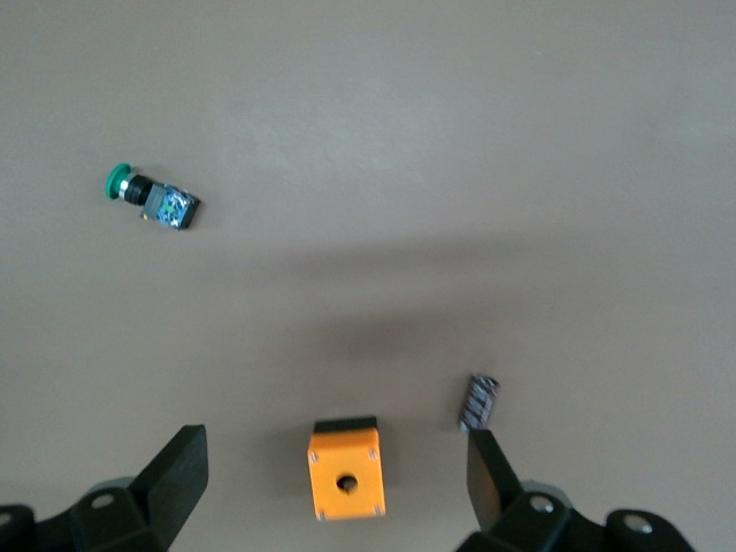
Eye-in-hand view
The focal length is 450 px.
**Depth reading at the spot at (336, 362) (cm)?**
roughly 49.0 centimeters

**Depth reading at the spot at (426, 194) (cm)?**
roughly 45.5 centimeters

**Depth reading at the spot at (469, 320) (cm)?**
roughly 48.2 centimeters

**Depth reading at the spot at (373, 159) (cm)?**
roughly 44.7 centimeters

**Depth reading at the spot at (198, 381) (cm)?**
roughly 49.2 centimeters

